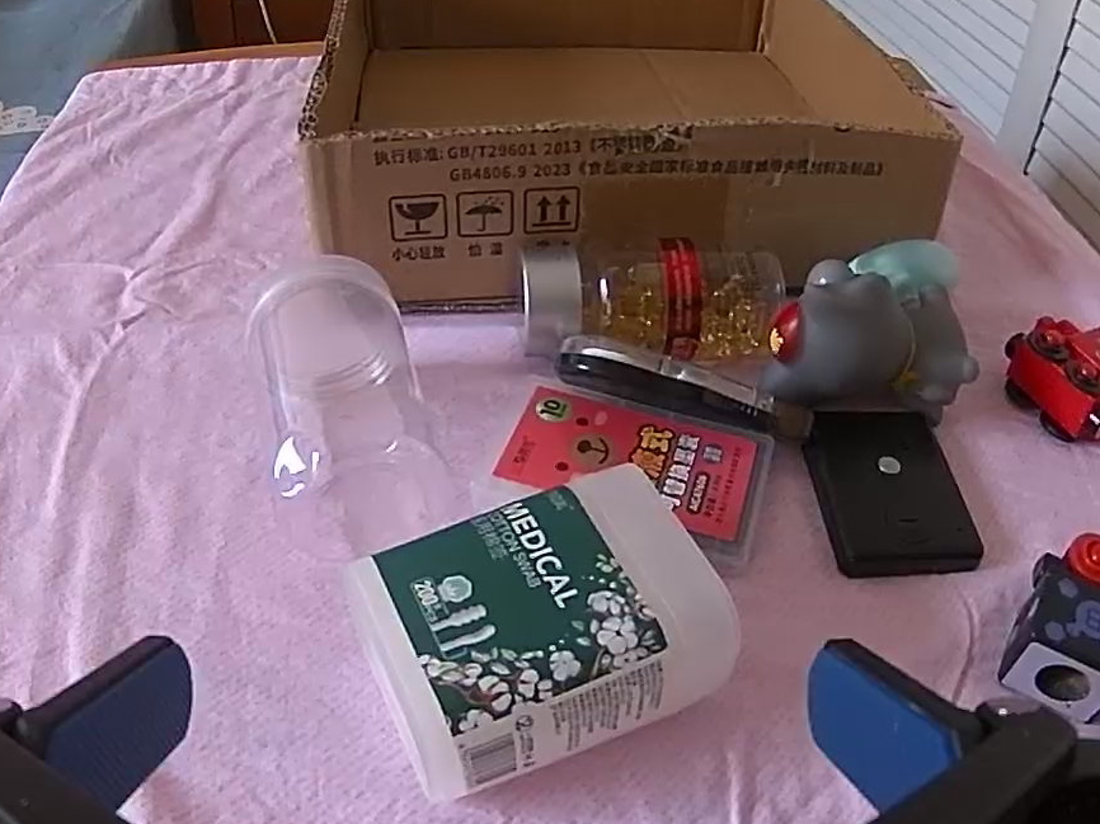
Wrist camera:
The camera's distance to the cotton swab tub seen at (545, 625) comes out to 0.214 m.
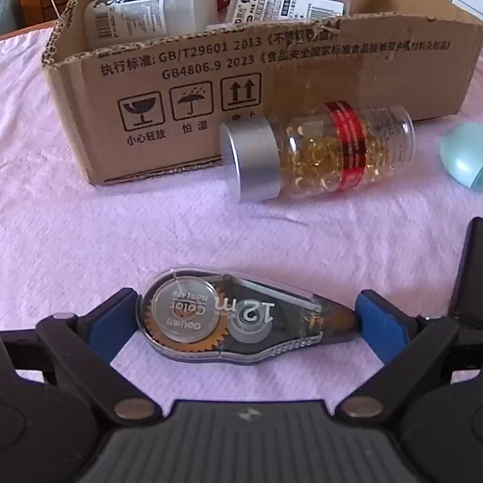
The camera's distance to the white bottle seen at (149, 10) comes out to 0.221 m.
